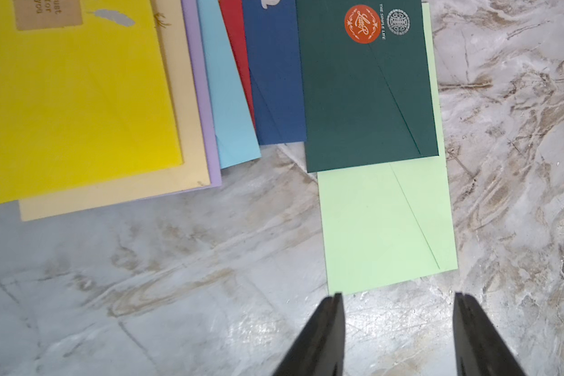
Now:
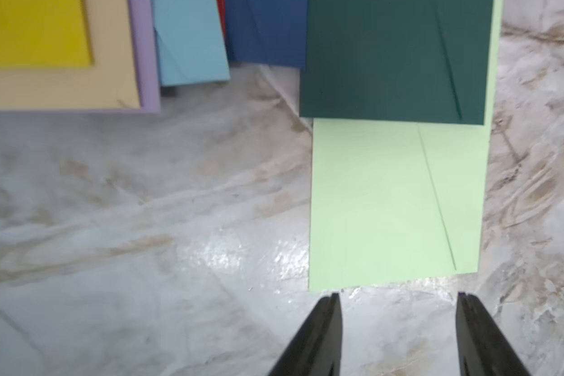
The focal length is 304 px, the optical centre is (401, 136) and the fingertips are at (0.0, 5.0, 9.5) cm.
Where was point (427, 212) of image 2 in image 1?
[409, 226]
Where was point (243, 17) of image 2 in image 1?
[265, 117]
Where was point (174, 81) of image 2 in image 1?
[228, 164]
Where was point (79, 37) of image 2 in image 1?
[175, 147]
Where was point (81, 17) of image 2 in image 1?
[176, 137]
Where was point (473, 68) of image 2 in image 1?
[422, 118]
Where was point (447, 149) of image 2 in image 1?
[415, 177]
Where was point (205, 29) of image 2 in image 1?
[244, 129]
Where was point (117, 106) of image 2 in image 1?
[197, 186]
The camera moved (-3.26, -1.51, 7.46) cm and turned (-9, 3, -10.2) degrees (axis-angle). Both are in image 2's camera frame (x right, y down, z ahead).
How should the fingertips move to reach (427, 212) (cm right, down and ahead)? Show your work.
Match in image 1: (409, 226)
Lens distortion: small
Without the rotation = (409, 226) rotated by (9, -3, 10.2) degrees = (382, 175)
Disparity in x = 382 - 427 = -45 px
Pixels from centre = 382 - 401 = -19 px
Depth = (focal length * move right - pixels from centre * move ahead) / disparity = (304 * (-3.26) - (-19) * 7.46) / (-45) = (-991.04 - (-141.74)) / (-45) = -849.3 / (-45) = 18.9 cm
Right of the camera ≈ 1.7 cm
Down from the camera ≈ 4.5 cm
From the fingertips = (right, down, depth) - fingertips = (1.7, 4.5, 18.9) - (0.0, 5.0, 9.5) = (1.7, -0.5, 9.4) cm
If I closed now, would that point be between the fingertips? no
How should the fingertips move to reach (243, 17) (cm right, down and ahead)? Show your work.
Match in image 1: (265, 117)
Lens distortion: small, but non-square pixels can throw off triangulation
Depth ≈ 14.5 cm
Right of the camera ≈ -7.5 cm
Down from the camera ≈ -5.3 cm
From the fingertips = (right, down, depth) - fingertips = (-7.5, -5.3, 14.5) - (0.0, 5.0, 9.5) = (-7.5, -10.3, 5.0) cm
If I closed now, would that point be between the fingertips? no
